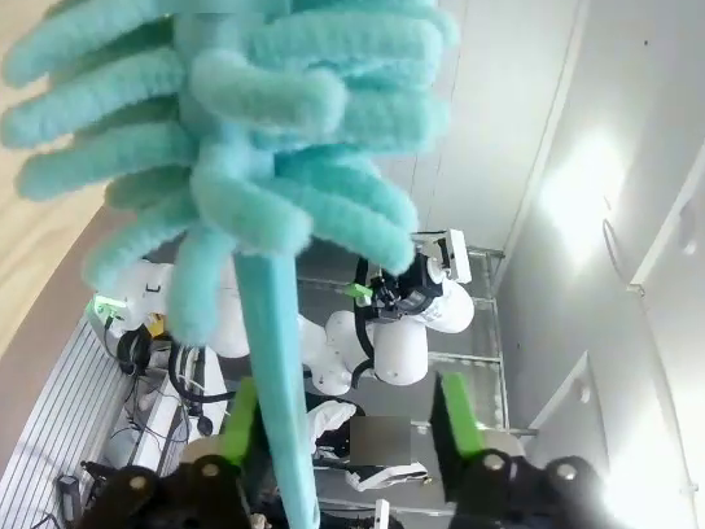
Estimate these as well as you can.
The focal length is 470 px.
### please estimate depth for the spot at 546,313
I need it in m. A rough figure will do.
3.0 metres

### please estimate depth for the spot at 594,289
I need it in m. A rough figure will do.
2.4 metres

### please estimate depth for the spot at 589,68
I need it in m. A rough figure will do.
2.6 metres

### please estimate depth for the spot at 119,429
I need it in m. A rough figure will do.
1.1 metres

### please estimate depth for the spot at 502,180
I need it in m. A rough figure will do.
3.6 metres

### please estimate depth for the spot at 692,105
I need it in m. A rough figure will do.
1.5 metres

